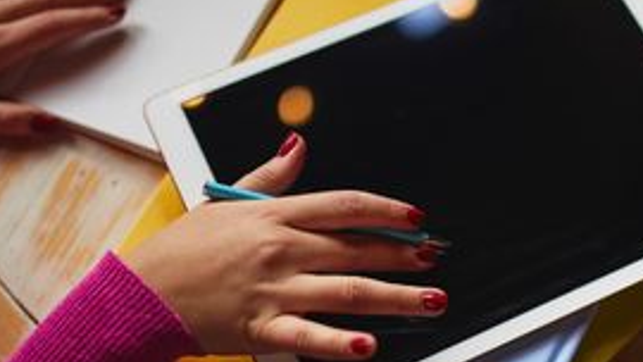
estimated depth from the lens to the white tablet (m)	0.82
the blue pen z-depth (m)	0.80
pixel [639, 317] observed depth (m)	0.82
